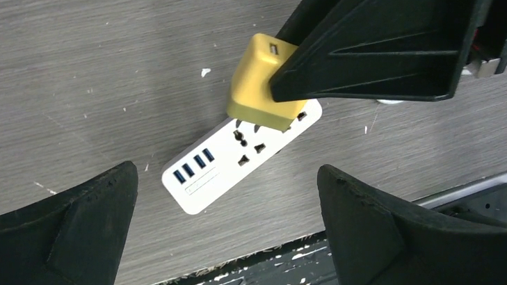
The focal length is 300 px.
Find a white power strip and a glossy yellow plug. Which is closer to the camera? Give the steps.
White power strip: at (236, 147), depth ≈ 26.8 cm
Glossy yellow plug: at (252, 108), depth ≈ 16.7 cm
Compare the depths: 16.7 < 26.8
Closer to the camera: glossy yellow plug
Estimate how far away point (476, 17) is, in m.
0.10
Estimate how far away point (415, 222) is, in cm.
7.6
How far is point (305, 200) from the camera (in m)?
0.32
